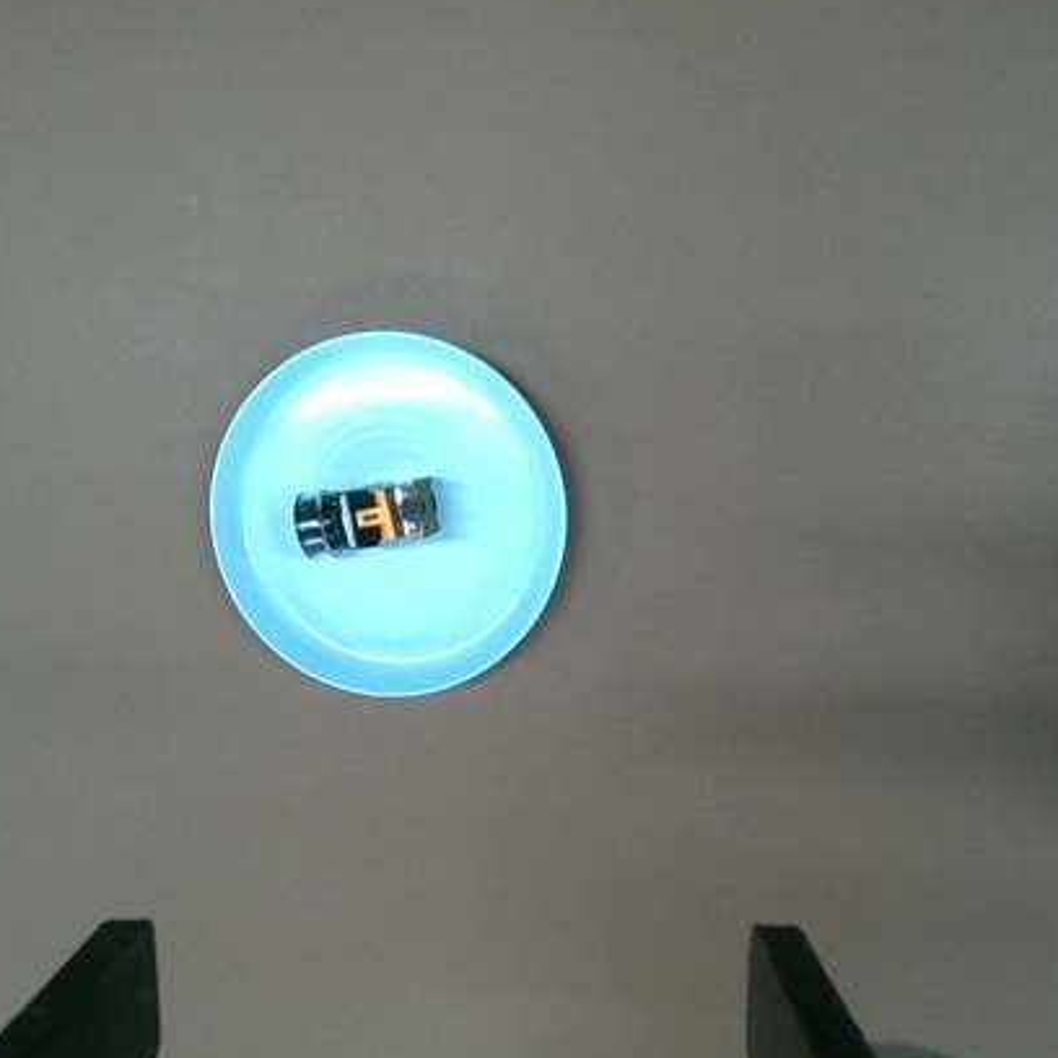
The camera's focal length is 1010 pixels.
### need distance the light blue plate at x=379, y=641 to the orange switch at x=369, y=519
[cm] Return JSON.
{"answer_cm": 7.2}

### the light blue plate at x=379, y=641 broader than 9 cm
Return JSON.
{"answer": true}

### In this picture, how far from the camera is the light blue plate at x=379, y=641? [cm] Return JSON.
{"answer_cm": 53.1}

